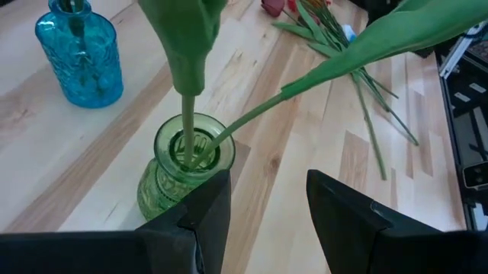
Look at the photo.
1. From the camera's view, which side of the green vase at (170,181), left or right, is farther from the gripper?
left
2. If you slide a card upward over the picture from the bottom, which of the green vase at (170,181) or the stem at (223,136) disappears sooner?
the green vase
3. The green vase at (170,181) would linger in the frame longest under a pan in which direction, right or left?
left
